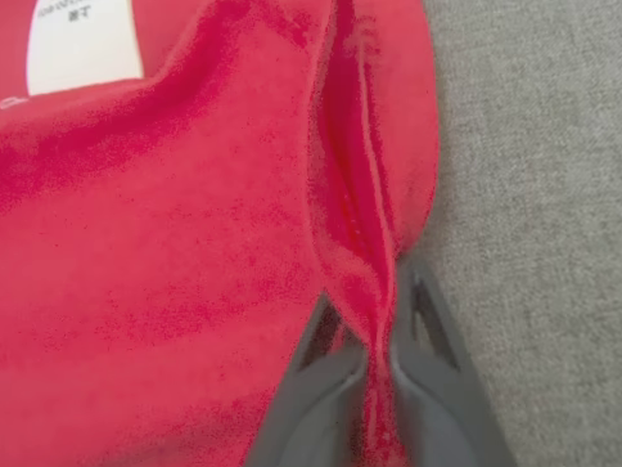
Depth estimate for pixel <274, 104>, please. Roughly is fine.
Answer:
13 cm.
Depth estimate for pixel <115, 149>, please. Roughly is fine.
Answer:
14 cm.
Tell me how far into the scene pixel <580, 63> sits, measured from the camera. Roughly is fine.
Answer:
13 cm.
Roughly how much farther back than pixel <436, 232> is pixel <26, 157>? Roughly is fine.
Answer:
3 cm.
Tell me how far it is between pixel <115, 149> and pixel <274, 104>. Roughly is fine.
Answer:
4 cm.
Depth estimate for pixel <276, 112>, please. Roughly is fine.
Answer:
13 cm.
